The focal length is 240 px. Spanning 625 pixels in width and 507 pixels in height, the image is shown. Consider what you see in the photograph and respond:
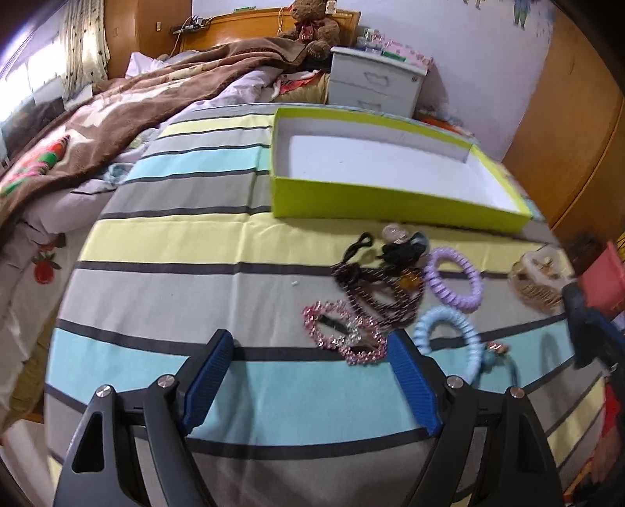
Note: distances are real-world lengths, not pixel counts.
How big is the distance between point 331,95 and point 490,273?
1043 mm

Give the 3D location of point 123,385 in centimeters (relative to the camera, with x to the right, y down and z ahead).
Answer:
(-10.5, 6.6, 9.3)

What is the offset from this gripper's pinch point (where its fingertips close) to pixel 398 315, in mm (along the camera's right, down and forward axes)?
(53, -7, 4)

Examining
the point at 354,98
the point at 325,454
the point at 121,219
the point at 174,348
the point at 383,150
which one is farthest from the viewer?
the point at 354,98

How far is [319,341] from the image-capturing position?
0.12 meters

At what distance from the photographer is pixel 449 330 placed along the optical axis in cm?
13.2

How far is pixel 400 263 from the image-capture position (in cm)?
14.9

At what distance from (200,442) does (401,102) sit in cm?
111.2

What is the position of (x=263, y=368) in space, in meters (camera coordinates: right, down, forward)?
(-0.023, 0.051, 0.113)

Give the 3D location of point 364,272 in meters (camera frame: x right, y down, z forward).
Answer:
(0.033, 0.002, 0.139)

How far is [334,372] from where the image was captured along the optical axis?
4.53 inches

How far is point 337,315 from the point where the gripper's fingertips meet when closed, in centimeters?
1.8

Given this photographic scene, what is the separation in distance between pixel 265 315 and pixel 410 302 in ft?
0.29

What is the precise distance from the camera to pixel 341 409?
104mm

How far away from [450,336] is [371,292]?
0.200 feet

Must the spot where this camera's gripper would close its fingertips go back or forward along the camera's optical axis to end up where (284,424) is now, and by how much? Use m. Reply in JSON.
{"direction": "back", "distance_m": 0.033}

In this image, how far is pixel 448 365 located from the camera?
0.388 feet

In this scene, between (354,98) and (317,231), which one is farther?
(354,98)

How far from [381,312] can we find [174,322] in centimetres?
12.0

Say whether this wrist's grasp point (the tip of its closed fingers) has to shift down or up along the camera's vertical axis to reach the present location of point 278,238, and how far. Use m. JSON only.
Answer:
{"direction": "up", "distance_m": 0.055}

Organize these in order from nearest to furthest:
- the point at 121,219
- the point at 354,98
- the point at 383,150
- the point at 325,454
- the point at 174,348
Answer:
the point at 325,454
the point at 174,348
the point at 121,219
the point at 383,150
the point at 354,98

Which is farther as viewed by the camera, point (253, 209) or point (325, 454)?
point (253, 209)

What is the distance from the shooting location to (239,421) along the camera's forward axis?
9.6 cm

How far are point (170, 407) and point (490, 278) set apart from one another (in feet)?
0.75

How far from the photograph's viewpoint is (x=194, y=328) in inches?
4.71

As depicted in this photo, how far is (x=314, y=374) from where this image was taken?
0.11 meters

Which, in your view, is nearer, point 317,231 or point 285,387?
point 285,387
